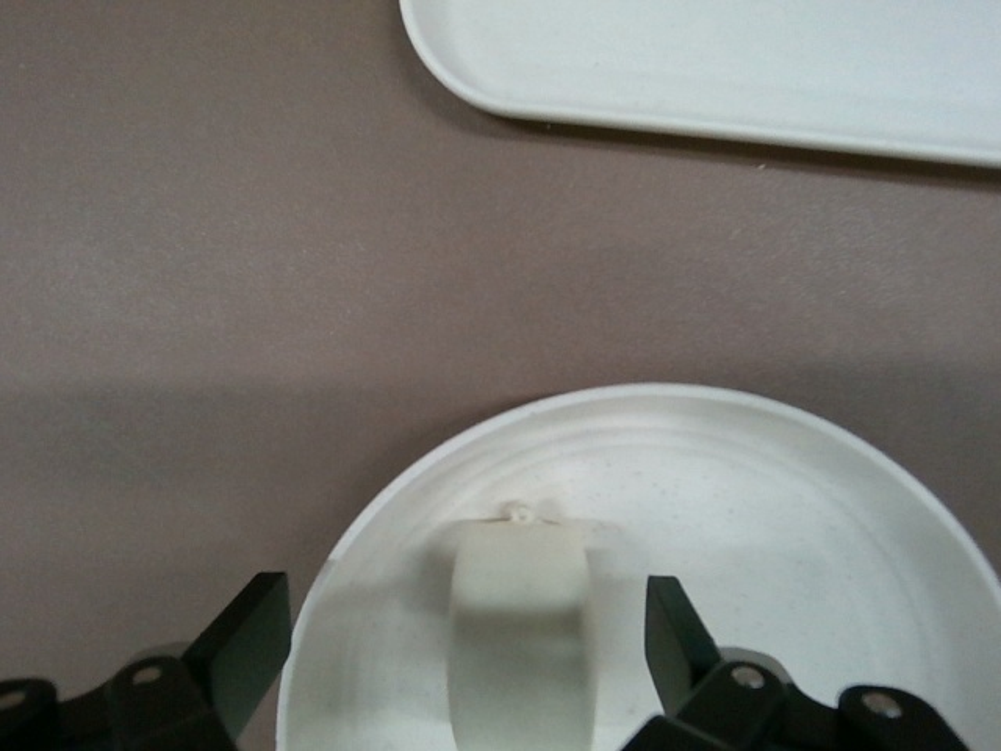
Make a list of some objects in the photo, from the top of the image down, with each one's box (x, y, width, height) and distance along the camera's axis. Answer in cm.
1. white rectangular tray: [400, 0, 601, 166], 15.9 cm
2. white round plate: [278, 385, 723, 366], 17.1 cm

